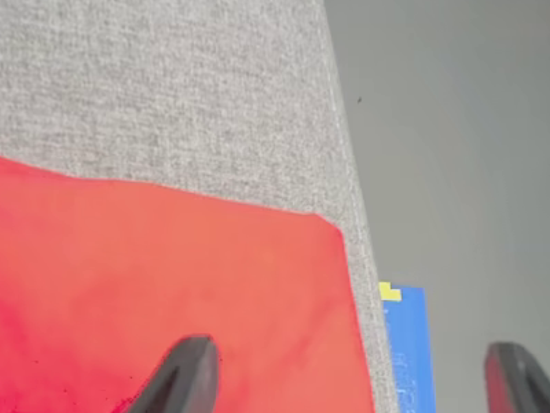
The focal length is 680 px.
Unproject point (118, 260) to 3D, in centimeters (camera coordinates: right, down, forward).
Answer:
(-4.4, 1.6, 19.3)

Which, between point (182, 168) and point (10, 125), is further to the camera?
point (182, 168)

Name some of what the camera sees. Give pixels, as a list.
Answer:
- floor (547, 149)

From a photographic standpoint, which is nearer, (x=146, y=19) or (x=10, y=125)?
(x=10, y=125)

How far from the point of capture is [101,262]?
19.0 centimetres

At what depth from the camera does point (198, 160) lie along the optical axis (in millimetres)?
221

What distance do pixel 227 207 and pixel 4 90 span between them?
0.230 feet

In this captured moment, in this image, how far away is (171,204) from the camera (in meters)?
0.207

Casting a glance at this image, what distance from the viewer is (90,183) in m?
0.198

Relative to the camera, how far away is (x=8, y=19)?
208mm

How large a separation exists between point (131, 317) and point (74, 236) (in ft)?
0.088

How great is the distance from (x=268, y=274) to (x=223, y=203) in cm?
2.6

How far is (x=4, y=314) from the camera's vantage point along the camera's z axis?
0.173 metres

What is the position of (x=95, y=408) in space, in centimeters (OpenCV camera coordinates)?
(-4.7, 5.2, 17.4)

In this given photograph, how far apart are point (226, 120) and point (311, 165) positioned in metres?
0.032

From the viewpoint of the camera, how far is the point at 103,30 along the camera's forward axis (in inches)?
8.84

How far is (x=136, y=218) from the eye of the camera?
0.201m
